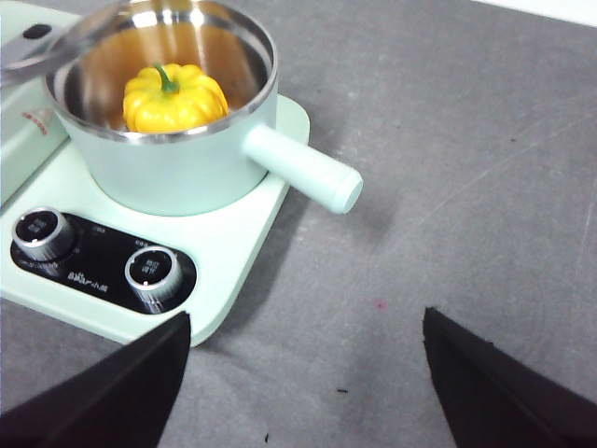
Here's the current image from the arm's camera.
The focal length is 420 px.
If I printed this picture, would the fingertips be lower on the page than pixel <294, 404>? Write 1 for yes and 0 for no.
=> 0
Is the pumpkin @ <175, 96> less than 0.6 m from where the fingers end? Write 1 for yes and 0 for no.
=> 1
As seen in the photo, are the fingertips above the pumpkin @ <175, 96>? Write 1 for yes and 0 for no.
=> 0
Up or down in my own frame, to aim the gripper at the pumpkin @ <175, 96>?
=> up
